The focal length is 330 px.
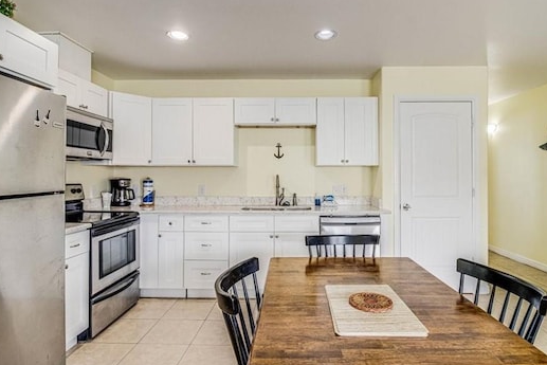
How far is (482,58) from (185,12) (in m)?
2.91

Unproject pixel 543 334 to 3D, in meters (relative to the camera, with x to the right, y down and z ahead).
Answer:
(2.20, 1.24, 2.57)

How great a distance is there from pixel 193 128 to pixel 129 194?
1.10 meters

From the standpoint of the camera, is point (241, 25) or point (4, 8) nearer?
point (4, 8)

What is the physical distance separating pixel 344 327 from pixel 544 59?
3782 millimetres

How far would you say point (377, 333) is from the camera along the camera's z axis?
109cm

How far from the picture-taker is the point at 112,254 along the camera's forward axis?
296cm

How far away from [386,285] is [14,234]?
6.14 ft

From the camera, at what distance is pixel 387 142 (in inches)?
141

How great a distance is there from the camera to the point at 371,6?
7.53ft

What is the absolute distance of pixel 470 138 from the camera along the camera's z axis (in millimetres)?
3512

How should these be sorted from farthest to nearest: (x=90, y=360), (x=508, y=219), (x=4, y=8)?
(x=508, y=219) > (x=90, y=360) > (x=4, y=8)

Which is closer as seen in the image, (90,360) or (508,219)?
(90,360)

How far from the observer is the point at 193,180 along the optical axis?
13.6 feet

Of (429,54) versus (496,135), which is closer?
(429,54)

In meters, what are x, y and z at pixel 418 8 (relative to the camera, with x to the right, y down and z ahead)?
(1.05, -1.26, 2.31)

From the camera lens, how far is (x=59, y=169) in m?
2.03

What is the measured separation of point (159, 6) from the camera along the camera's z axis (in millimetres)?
2369

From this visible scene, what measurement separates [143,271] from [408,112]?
3.34m

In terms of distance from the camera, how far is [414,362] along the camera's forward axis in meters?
0.93

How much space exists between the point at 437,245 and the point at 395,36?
7.34 feet

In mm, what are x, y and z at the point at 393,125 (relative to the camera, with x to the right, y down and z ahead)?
(1331, -634, 3564)

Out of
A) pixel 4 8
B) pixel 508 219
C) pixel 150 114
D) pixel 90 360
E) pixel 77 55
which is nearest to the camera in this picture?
pixel 4 8
